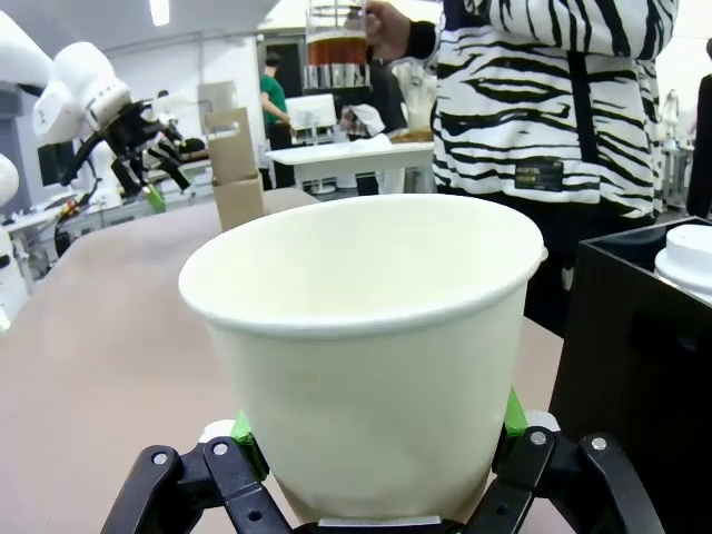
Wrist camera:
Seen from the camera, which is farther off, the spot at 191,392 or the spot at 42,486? The spot at 191,392.
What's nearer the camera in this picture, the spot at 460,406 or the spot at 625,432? The spot at 460,406.
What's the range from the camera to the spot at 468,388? Approximately 78 mm.
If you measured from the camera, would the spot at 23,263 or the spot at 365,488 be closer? The spot at 365,488.
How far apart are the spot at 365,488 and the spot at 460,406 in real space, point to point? Approximately 30 mm.
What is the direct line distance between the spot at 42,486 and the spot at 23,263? Approximately 2296 mm.
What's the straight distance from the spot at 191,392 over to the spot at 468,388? Approximately 283 mm.
